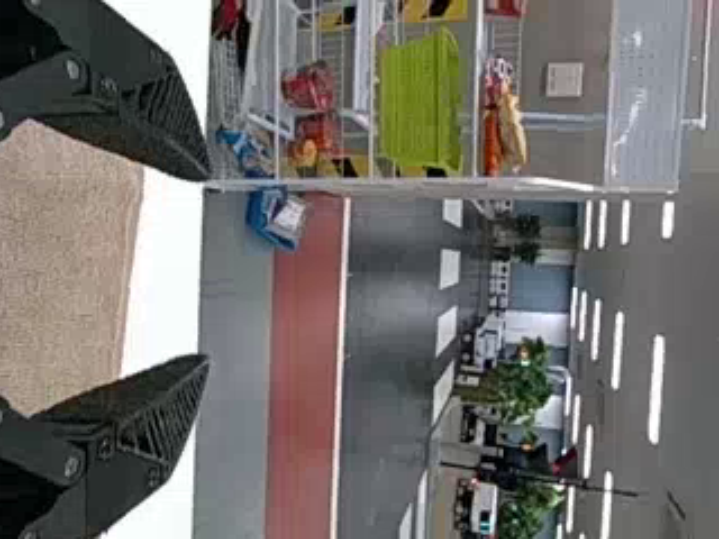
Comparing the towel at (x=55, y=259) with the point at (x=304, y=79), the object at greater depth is the point at (x=304, y=79).
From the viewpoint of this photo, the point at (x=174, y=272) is thirty-six centimetres away.
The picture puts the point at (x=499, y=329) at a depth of one thousand twenty-eight centimetres.
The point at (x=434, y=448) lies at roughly six hundred forty-six centimetres from the camera.
